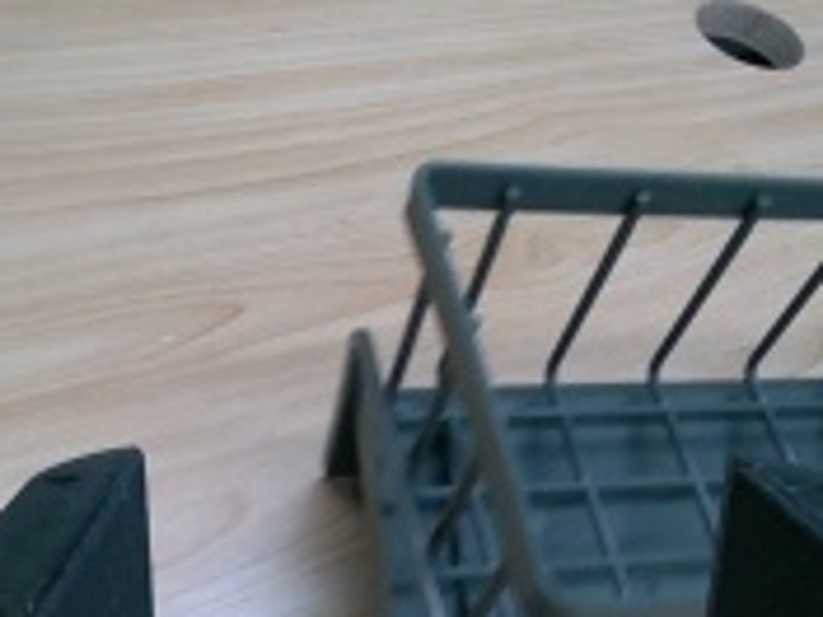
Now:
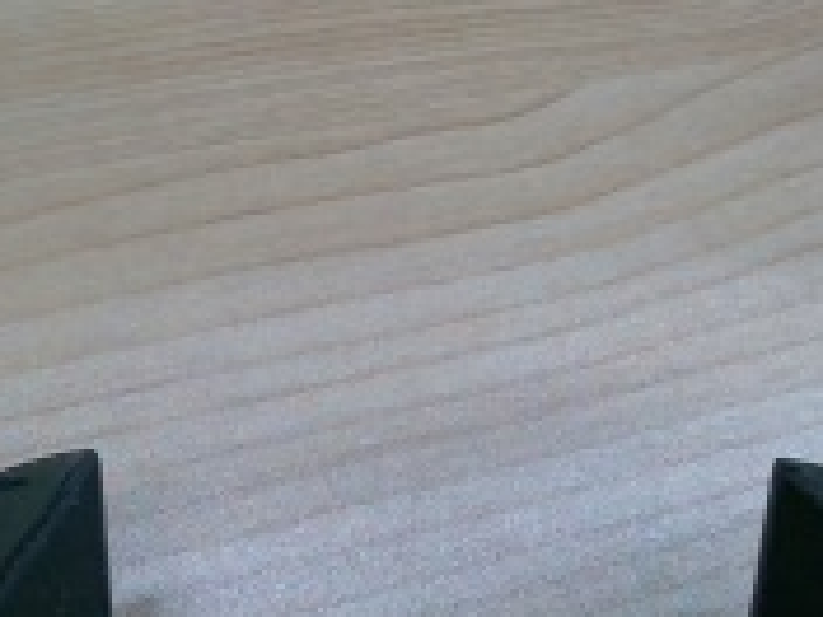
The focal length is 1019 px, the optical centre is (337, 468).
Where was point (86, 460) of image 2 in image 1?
on the gripper
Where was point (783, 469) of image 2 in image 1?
on the gripper
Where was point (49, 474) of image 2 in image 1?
on the gripper
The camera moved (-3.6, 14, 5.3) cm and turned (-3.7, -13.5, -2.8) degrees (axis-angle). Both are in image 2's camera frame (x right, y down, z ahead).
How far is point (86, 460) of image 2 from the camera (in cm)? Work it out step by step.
Same point in image 1: it moves with the camera, so can't triangulate
Depth ≈ 9.1 cm
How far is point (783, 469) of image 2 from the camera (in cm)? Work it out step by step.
Same point in image 1: it moves with the camera, so can't triangulate
Depth ≈ 8.6 cm
